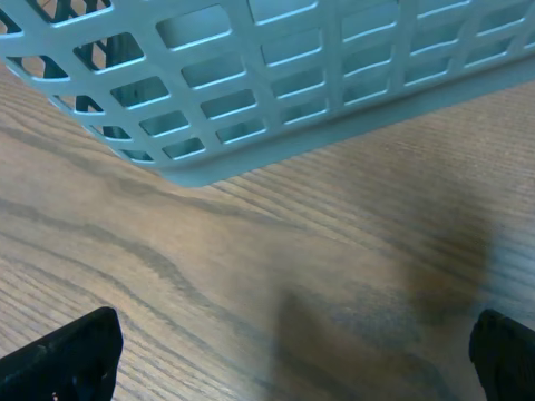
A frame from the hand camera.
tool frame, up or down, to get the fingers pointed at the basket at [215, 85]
up
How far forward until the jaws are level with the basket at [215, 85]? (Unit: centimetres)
9.8
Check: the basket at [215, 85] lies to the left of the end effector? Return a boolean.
True
